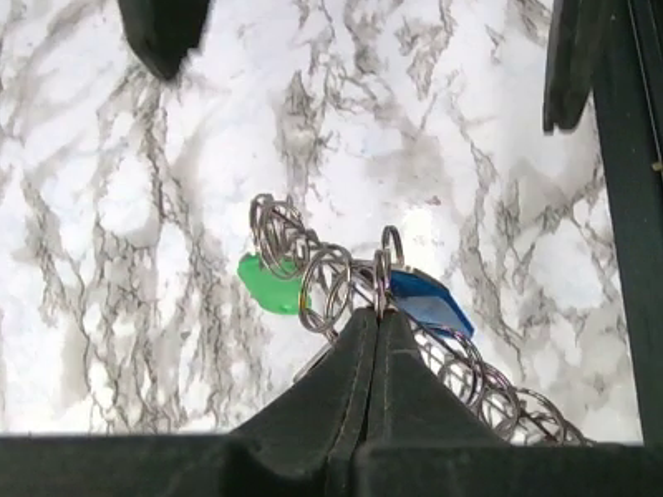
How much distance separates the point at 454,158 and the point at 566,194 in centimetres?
7.7

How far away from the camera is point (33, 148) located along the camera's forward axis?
534 mm

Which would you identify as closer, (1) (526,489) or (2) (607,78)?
(1) (526,489)

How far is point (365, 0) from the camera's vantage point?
1.626ft

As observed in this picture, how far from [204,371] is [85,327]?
0.097m

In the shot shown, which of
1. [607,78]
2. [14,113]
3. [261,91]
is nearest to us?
[607,78]

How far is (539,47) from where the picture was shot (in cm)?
43.7

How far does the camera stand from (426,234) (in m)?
0.410

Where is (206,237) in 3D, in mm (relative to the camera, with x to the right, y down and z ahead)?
(-84, -7, 457)

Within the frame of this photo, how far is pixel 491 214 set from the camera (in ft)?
1.319

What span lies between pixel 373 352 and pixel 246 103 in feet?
1.322

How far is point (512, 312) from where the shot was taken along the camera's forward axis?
1.233ft

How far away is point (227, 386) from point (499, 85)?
0.877 ft

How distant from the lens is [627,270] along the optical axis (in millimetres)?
367

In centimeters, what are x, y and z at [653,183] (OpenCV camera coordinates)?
(20.0, -4.1, 38.2)

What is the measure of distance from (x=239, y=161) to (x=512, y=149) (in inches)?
7.57

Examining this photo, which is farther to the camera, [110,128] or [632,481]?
[110,128]

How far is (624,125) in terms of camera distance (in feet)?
1.320

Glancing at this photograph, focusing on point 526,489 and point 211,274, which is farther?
point 211,274

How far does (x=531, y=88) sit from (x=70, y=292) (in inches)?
13.67

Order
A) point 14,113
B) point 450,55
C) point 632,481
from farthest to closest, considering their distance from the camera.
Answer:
point 14,113 → point 450,55 → point 632,481

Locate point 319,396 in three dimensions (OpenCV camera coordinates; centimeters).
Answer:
(-0.2, 2.1, 9.4)

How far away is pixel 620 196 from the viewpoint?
386mm
